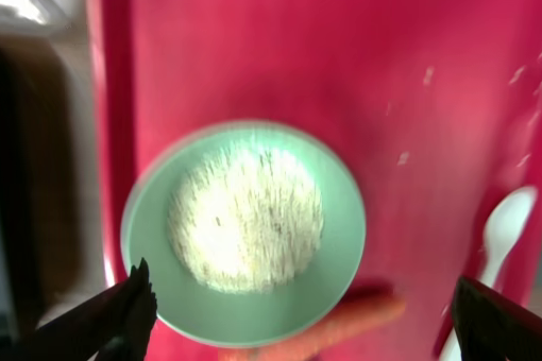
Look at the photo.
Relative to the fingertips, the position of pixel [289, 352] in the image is lower.
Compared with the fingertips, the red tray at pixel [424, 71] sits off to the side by 7.9cm to the right.
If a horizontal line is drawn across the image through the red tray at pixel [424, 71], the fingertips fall below it.
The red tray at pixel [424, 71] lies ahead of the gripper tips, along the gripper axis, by 15.7cm.
